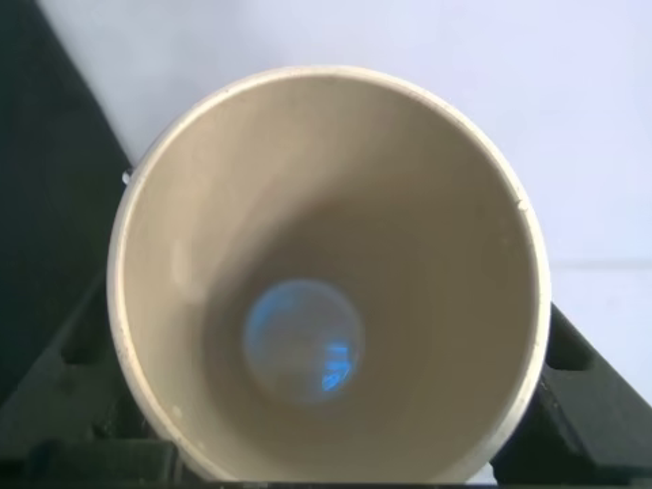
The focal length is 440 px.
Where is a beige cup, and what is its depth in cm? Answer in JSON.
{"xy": [325, 203], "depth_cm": 11.7}
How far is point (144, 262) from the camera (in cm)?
8.1
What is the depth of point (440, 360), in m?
0.099
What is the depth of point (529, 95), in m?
0.274
